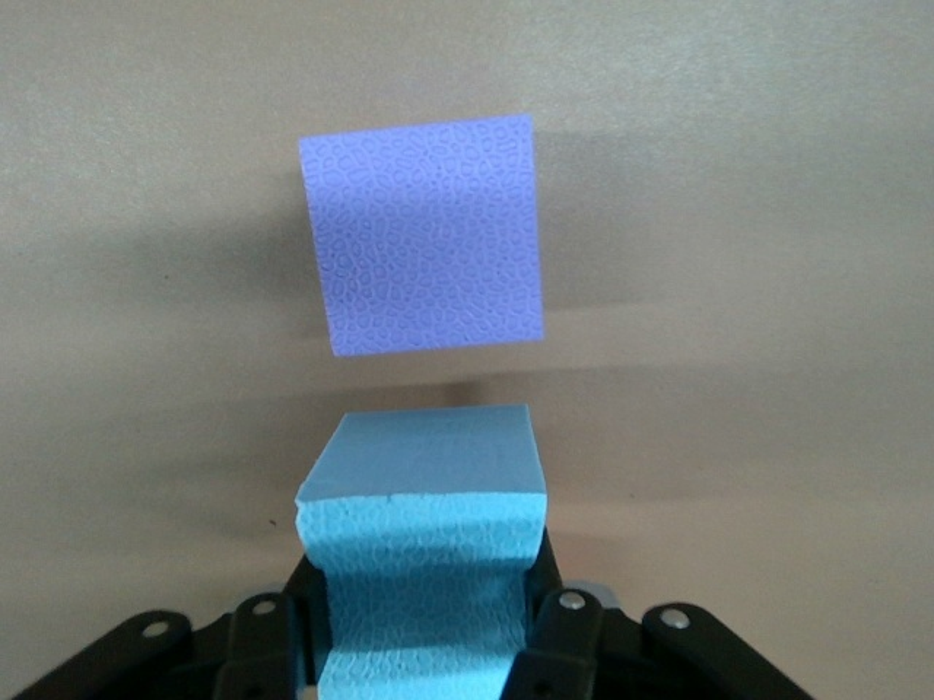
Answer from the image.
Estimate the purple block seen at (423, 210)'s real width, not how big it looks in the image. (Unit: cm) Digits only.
6.0
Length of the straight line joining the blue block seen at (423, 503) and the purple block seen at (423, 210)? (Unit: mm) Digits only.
75
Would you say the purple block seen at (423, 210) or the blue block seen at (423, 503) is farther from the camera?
purple block
